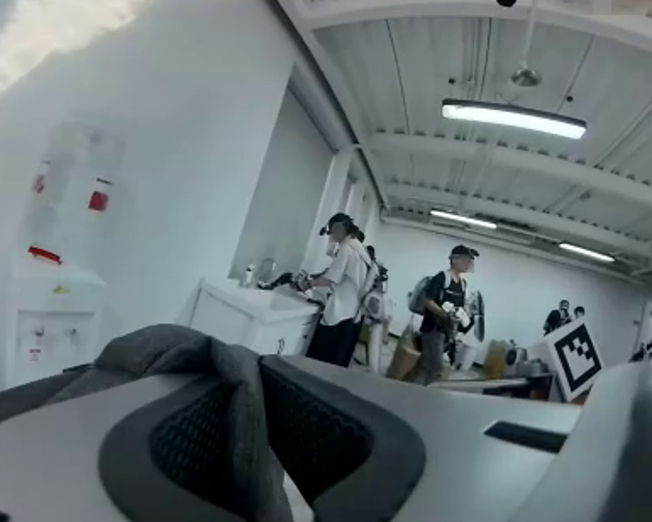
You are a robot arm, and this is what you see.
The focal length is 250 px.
Q1. If I'm looking through this camera, how far away is the spot at pixel (31,209)?
A: 0.40 m
B: 0.22 m
A1. A

Q2. From where this photo was taken, how far away is the spot at pixel (324,170)?
A: 1.55 m
B: 3.00 m
A2. B

Q3. What's the 3D distance the spot at pixel (403,355) to the spot at pixel (258,27)?
A: 5.12 m
B: 3.38 m
A3. B

Q4. What distance separates the spot at pixel (403,355) from the camera?
A: 10.02 m
B: 3.01 m
C: 1.65 m
D: 5.50 m
A4. B

Q5. Tell me the distance from the camera to the spot at pixel (224,39).
A: 1.03 m
B: 0.71 m
C: 0.50 m
A5. A

Q6. Along the viewing direction, how far away is the spot at pixel (436,263)?
A: 4.63 m
B: 8.07 m
A6. A

